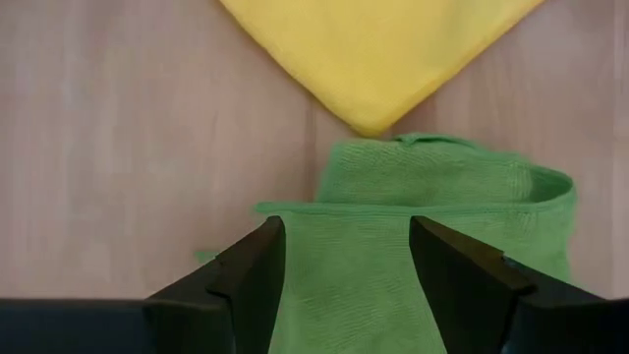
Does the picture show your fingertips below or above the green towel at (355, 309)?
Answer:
Above.
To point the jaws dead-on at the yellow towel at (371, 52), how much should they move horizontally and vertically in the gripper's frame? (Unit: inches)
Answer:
right by 0.7, up by 2.4
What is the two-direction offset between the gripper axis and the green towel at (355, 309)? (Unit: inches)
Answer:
right by 0.3, down by 2.2
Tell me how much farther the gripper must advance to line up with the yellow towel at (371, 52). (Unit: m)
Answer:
0.075
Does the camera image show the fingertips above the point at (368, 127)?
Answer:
No.
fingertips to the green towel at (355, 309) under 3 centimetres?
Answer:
No.
